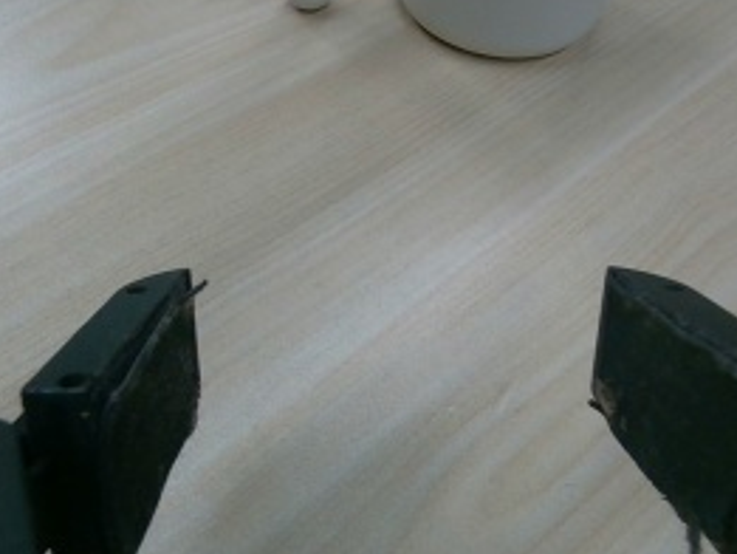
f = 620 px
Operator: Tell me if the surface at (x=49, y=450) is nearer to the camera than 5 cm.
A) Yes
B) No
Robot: B) No
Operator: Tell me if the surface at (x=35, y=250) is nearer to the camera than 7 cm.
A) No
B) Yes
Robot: A) No
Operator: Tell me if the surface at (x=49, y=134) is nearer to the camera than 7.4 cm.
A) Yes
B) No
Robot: B) No
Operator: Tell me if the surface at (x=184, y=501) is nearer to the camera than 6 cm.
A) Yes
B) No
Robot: B) No
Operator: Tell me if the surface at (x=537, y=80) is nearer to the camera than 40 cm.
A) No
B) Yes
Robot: B) Yes
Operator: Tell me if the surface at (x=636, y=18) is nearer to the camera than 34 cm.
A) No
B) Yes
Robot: B) Yes
